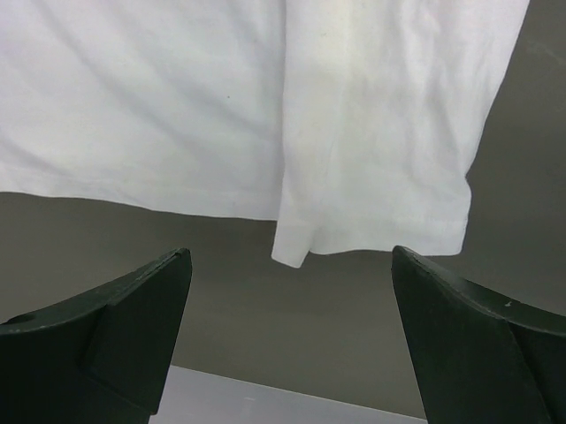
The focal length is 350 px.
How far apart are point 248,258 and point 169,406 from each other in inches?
8.77

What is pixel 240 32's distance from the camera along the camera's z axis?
6.88 inches

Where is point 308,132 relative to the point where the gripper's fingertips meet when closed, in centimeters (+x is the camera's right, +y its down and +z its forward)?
(1.0, -6.1, 3.1)

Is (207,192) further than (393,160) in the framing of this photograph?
Yes

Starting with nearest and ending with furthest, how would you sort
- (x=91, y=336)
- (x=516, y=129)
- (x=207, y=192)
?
(x=91, y=336) < (x=516, y=129) < (x=207, y=192)

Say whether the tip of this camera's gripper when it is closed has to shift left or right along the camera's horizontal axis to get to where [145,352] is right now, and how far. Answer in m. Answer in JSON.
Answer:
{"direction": "left", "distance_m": 0.044}

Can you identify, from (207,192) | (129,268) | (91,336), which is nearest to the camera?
(91,336)

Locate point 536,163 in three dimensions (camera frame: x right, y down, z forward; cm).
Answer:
(13.8, -2.7, 18.9)

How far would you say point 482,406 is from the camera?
0.257ft

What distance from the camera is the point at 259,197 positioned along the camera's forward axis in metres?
0.219

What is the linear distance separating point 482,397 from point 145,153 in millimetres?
208

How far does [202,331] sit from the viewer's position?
0.293 metres

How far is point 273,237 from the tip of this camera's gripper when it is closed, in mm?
87

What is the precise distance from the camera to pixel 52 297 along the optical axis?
0.988 ft

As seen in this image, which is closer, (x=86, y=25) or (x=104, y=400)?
(x=104, y=400)

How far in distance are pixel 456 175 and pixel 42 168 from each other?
25.6 centimetres

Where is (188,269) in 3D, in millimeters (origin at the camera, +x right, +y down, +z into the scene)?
(-42, 25, 148)

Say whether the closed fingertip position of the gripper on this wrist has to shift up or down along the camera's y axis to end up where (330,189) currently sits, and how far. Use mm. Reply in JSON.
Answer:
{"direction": "up", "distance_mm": 32}

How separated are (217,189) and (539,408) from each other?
189 millimetres

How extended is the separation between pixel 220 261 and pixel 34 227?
0.486ft

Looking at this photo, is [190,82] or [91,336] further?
[190,82]

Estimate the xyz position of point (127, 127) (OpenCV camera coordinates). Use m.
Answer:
(-0.097, -0.052, 0.209)

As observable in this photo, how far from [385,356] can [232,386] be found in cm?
18.3

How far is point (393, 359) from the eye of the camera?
27.7 centimetres

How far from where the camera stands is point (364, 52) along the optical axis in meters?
0.166

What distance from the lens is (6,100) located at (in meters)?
0.206

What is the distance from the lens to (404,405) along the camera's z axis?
0.303 metres
